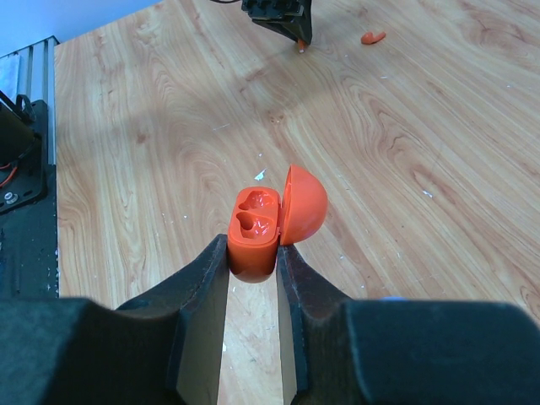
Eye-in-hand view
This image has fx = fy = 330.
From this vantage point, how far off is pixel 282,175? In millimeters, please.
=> Roughly 336 millimeters
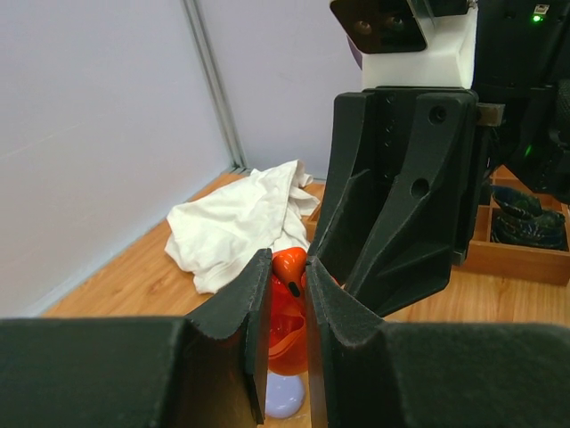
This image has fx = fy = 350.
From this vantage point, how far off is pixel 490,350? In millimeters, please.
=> Roughly 32 millimeters
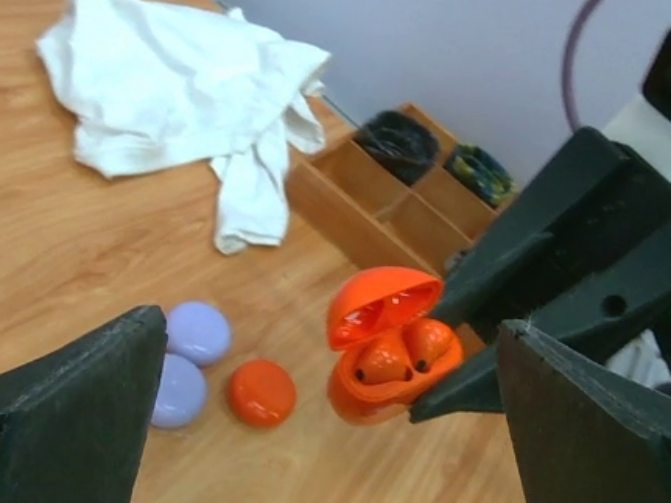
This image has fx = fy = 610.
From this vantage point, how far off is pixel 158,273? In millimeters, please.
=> Roughly 465 millimeters
